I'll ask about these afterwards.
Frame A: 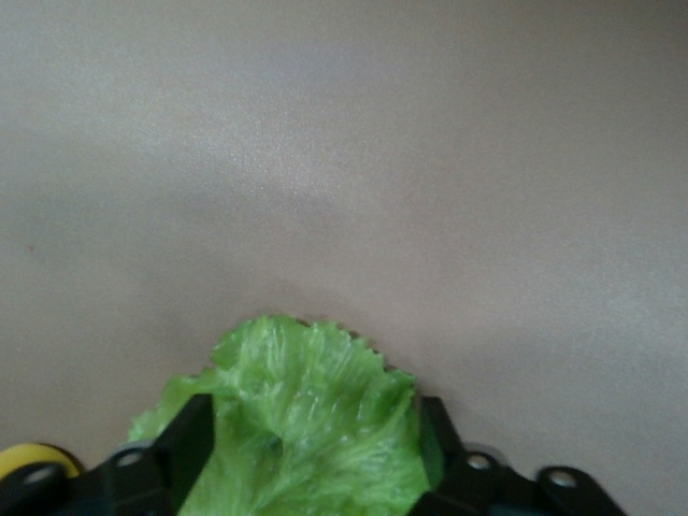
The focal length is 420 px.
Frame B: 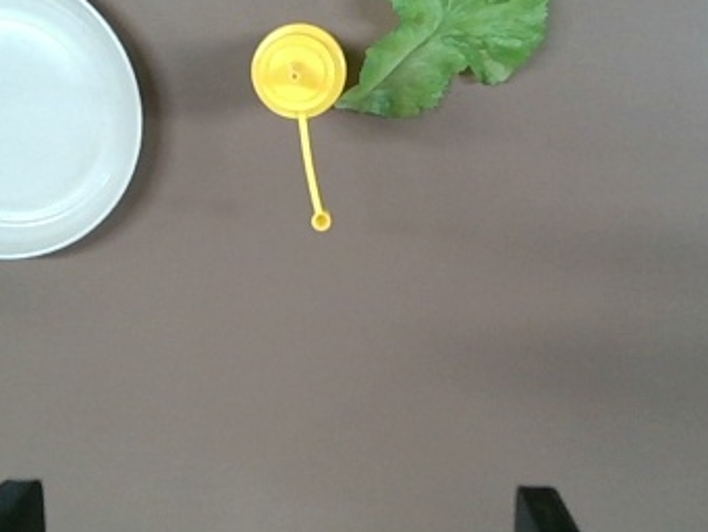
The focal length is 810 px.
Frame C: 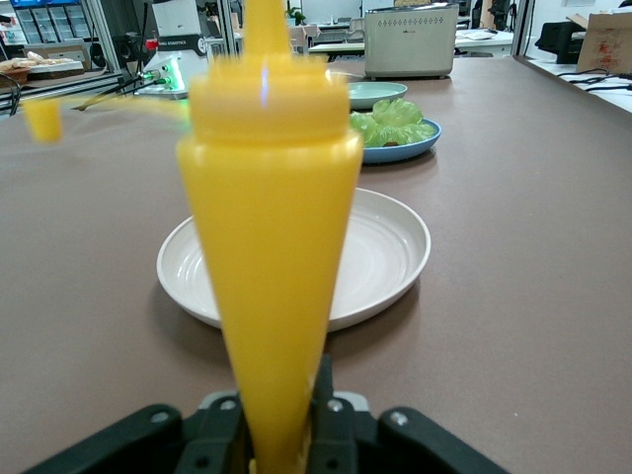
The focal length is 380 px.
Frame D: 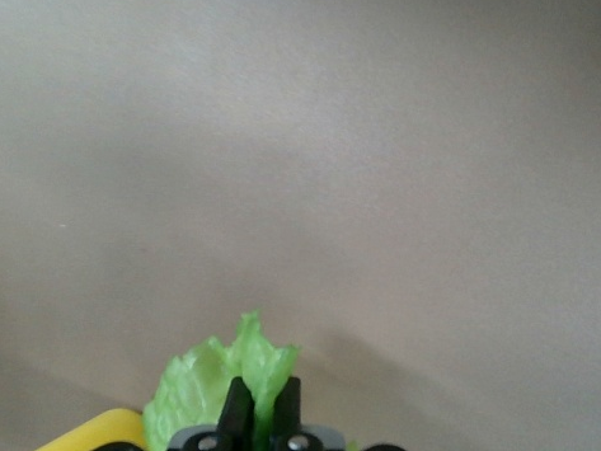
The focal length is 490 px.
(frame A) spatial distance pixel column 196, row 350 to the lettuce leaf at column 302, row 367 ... 1.8 inches
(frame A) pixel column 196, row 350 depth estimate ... 6.6 inches
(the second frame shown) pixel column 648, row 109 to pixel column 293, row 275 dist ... 10.6 inches
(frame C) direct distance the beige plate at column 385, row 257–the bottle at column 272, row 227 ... 9.1 inches
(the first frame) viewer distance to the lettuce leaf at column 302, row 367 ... 6.0 inches
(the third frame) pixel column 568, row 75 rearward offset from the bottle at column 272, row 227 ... 38.0 inches
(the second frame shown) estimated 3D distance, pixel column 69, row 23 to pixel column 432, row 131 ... 9.9 inches
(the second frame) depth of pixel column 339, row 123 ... 21.5 inches
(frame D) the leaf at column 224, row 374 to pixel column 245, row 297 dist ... 3.1 inches
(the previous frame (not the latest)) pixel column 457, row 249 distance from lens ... 12.1 inches
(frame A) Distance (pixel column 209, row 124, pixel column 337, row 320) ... 3.7 inches
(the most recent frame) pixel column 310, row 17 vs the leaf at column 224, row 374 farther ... pixel column 310, row 17
